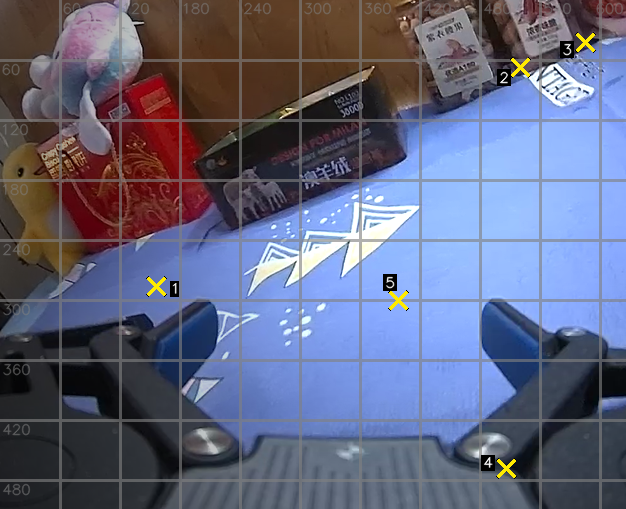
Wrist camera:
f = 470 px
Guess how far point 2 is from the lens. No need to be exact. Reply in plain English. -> It's 46cm away.
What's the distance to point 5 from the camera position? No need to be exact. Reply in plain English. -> That's 26cm.
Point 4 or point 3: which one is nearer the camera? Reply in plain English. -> That's point 4.
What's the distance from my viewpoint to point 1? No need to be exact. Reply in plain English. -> 46cm from the camera.
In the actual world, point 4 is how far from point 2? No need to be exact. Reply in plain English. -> Looks like 51cm.
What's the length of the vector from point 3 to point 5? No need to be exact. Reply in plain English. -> About 41cm.
